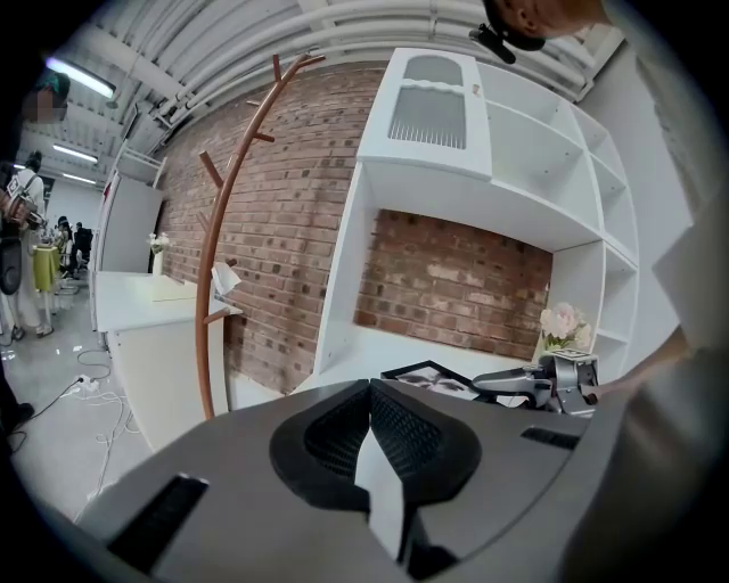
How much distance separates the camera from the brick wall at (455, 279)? About 60.5 cm from the camera.
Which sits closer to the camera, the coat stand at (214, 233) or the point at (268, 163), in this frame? Pretty sure it's the coat stand at (214, 233).
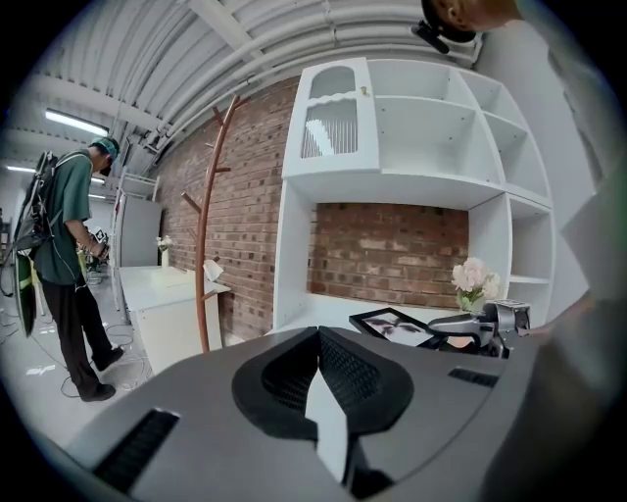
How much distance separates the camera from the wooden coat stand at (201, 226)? About 46.0 cm from the camera.
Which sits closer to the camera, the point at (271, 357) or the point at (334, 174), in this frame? Pretty sure it's the point at (271, 357).
